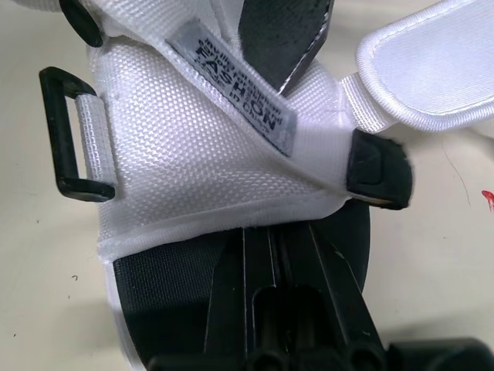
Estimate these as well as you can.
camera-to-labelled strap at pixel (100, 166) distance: 73 mm
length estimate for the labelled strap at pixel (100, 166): 22 mm
